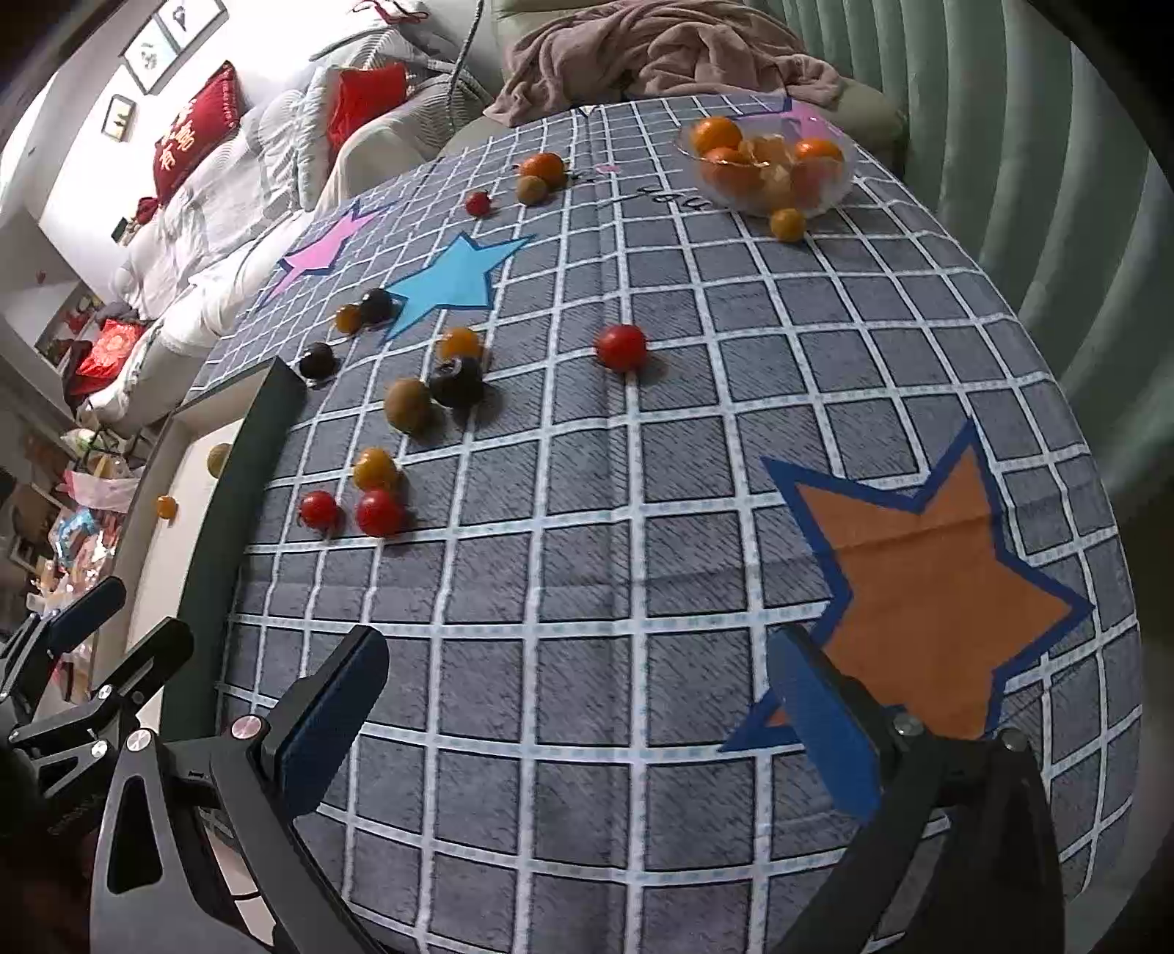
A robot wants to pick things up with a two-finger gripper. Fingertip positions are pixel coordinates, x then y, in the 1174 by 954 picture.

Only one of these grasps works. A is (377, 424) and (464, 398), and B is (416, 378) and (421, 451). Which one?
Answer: B

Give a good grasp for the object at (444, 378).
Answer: [[382, 425], [503, 370]]

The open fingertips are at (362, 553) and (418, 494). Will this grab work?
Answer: Yes

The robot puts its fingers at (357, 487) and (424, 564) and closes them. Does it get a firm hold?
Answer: No

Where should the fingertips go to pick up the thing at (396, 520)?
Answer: [[343, 523], [439, 517]]

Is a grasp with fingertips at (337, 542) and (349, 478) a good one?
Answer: No

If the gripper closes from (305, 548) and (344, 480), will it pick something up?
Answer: Yes

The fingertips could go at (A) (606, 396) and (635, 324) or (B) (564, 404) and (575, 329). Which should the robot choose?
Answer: A

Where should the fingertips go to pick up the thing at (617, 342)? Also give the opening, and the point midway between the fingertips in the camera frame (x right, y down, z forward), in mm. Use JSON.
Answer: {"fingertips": [[586, 348], [666, 363]], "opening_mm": 40, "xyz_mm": [22, -66, 196]}

